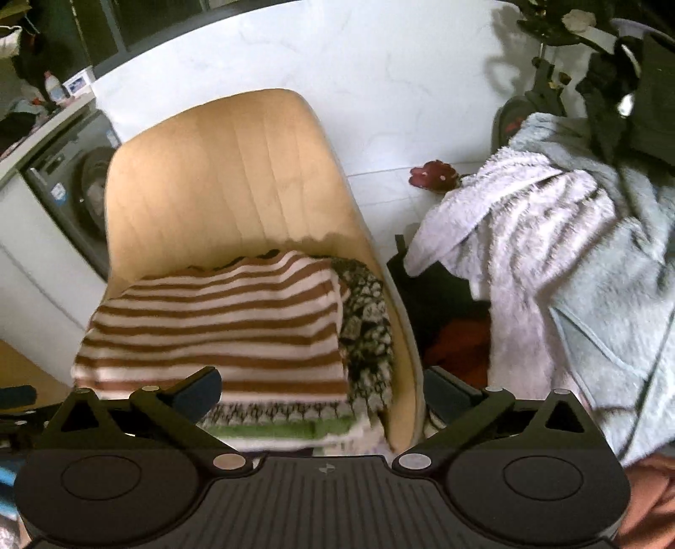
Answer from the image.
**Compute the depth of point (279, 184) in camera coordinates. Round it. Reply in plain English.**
Point (279, 184) sits 43 centimeters from the camera.

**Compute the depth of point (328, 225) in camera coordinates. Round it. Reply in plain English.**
Point (328, 225) sits 47 centimeters from the camera.

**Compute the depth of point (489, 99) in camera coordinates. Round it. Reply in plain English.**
Point (489, 99) sits 104 centimeters from the camera.

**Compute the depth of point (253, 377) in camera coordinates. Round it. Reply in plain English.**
Point (253, 377) sits 34 centimeters from the camera.

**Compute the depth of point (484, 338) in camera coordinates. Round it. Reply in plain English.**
Point (484, 338) sits 35 centimeters from the camera.

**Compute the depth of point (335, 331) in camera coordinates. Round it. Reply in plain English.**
Point (335, 331) sits 36 centimeters from the camera.

